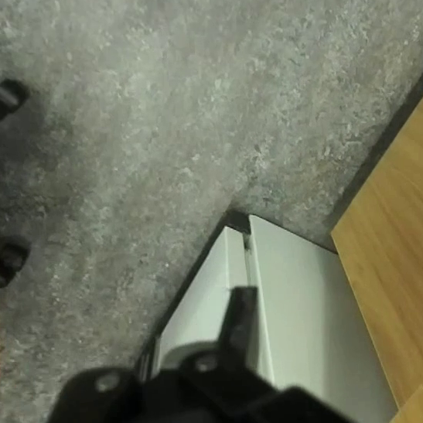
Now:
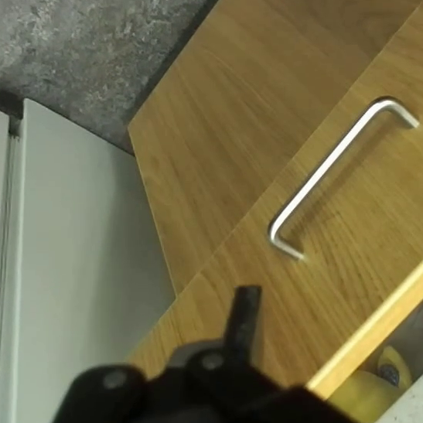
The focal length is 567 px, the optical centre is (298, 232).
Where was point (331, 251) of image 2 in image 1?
out of view
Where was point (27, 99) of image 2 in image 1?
[251, 215]
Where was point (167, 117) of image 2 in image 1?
[367, 229]
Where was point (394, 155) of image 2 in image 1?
out of view
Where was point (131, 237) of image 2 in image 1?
[342, 332]
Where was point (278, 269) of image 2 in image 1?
out of view
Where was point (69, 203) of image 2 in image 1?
[295, 306]
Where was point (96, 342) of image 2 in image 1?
out of view
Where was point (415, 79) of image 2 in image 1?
out of view
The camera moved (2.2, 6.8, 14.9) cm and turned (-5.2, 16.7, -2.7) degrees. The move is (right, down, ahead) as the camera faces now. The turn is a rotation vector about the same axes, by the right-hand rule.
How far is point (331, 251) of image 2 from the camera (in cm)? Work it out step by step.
Match in image 1: out of view, so can't triangulate
Depth: about 32.8 cm
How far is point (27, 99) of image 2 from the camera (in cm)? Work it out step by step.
Match in image 1: (251, 215)
Lens distortion: small
With the camera's turn undone = (251, 215) rotated by (5.2, -16.7, 2.7) degrees = (77, 153)
Shift in y = 153 - 99 = 54 px
Pixels from centre = 153 - 232 = -79 px
Depth = (focal length * move down - pixels from centre * move ahead) / shift = (567 * 6.8 - (-79) * 14.9) / 54 = (3855.6 - (-1177.1)) / 54 = 5032.7 / 54 = 93.2 cm
